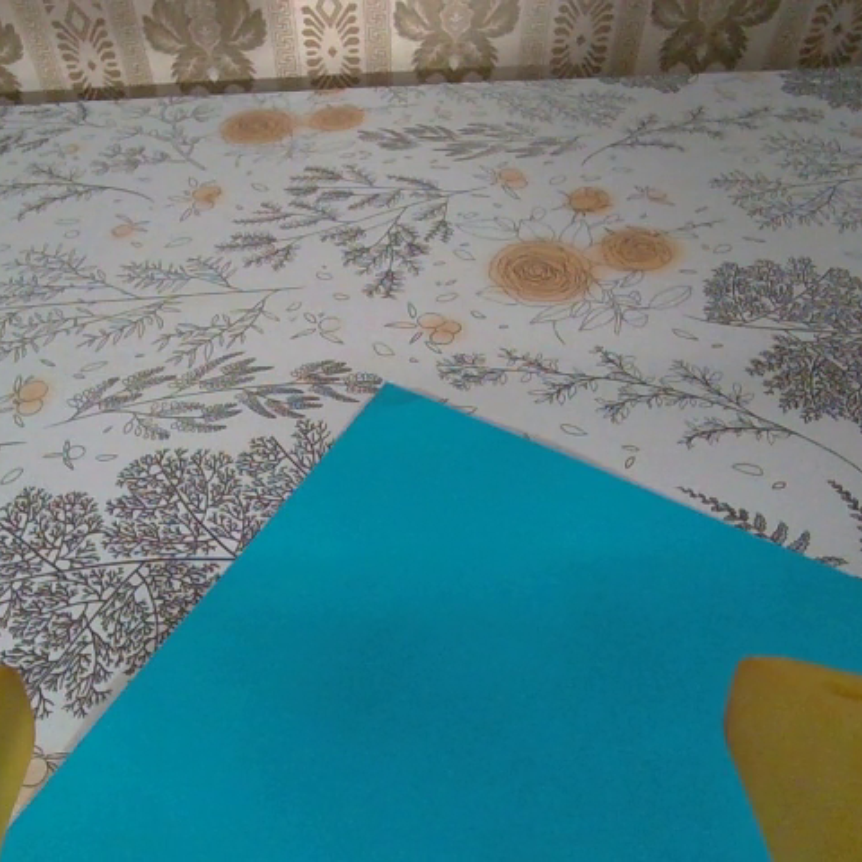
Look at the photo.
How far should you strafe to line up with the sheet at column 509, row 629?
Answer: Right: 3.5 centimeters.
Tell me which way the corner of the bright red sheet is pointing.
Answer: The sheet is blue, and its corner points away, toward the wall.
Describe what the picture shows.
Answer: A plain blue sheet lies on a white surface printed with dark leafy sprigs and orange flowers, with patterned beige wallpaper behind and yellow gripper fingers at the lower edges.
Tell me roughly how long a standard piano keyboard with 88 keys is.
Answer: About 1.2 metres (4 feet).
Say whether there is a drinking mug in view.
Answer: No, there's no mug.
